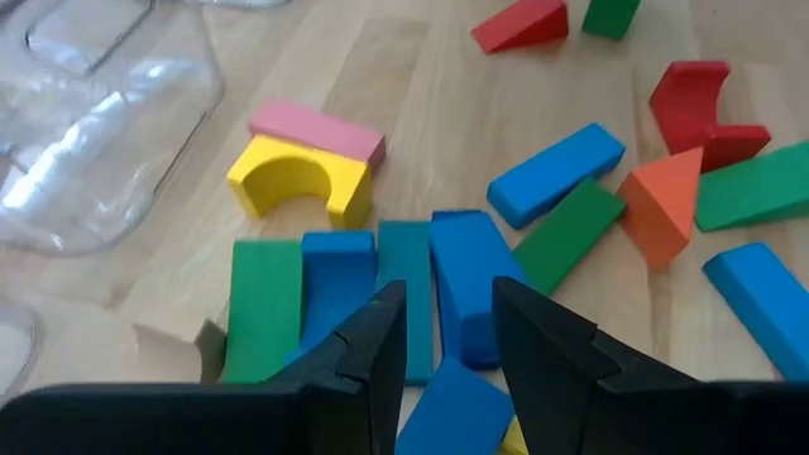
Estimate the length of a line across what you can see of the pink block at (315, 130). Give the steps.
Physical span ≈ 7.5 cm
Endpoints: (255, 113), (384, 150)
Span in pixels = √((384 - 255)² + (150 - 113)²) = 134 px
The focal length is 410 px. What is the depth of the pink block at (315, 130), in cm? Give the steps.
Depth = focal length · physical span / span in pixels = 410 · 7.5 / 134 = 22.9 cm
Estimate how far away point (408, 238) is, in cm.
18.2
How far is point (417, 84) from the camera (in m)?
0.258
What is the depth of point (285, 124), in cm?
21.9
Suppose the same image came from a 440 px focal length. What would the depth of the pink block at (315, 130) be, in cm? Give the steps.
Depth = focal length · physical span / span in pixels = 440 · 7.5 / 134 = 24.6 cm
